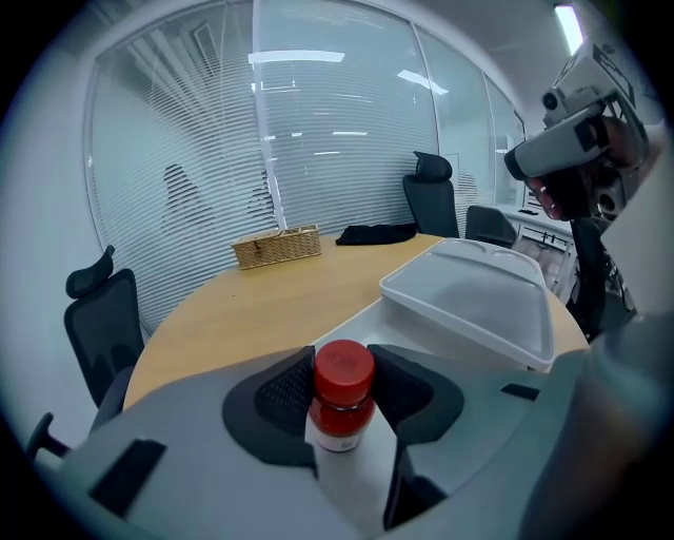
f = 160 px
Please determine whether the small bottle at [341, 392] is closer to the camera than pixel [459, 155].
A. Yes B. No
A
How far apart, point to point, are pixel [310, 249] and the small bottle at [341, 392]?
A. 168.9 cm B. 315.2 cm C. 48.5 cm D. 90.5 cm
C
Less than 40 cm from the camera: is that where pixel [197, 257] is?
A. No B. Yes
A
What's the camera depth reading for pixel [404, 138]?
A. 108.4 cm B. 72.6 cm
B
Depth reading at pixel [410, 288]?
A. 18.7 cm B. 4.1 cm C. 8.8 cm D. 40.0 cm
A
Are the camera and pixel [310, 249] separated by more than 100 cm?
A. No B. Yes
A
